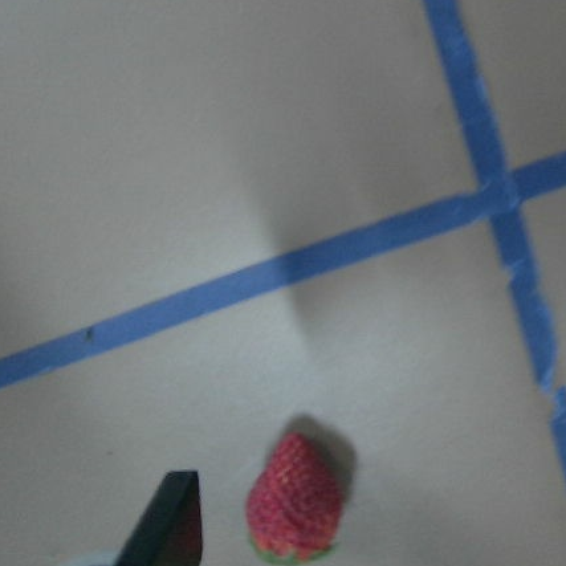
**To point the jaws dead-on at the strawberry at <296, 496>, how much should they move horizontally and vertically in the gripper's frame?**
2.7 cm left; 3.3 cm down

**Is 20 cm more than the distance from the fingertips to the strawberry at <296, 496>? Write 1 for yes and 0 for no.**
1

